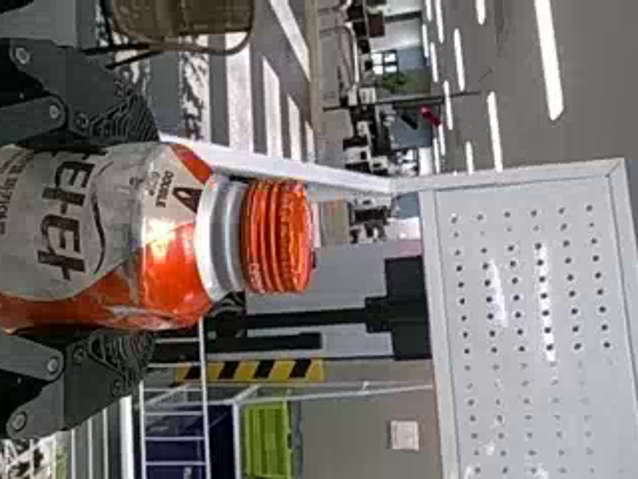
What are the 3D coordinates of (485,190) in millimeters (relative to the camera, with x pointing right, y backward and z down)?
(164, -428, -48)

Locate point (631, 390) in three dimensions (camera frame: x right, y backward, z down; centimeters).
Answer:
(28.5, -39.4, 13.7)

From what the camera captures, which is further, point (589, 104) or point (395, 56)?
point (395, 56)

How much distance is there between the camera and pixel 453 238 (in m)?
0.429

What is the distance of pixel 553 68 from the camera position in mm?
3848

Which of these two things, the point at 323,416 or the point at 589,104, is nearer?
the point at 323,416

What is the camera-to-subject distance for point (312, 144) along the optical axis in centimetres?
656.5

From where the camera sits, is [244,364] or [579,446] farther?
[244,364]

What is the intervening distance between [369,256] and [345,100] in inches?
249.91

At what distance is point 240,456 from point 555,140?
12.235 feet

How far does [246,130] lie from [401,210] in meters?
5.581

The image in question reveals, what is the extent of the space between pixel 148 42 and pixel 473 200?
54.11 inches

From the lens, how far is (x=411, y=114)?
784.2 cm

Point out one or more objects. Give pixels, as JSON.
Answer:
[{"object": "orange bottle", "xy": [174, 244]}]

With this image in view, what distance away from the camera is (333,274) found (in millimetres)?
2155

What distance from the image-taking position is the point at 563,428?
0.401 m

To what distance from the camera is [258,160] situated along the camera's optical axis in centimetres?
31.9

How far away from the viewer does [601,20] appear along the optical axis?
9.902 feet
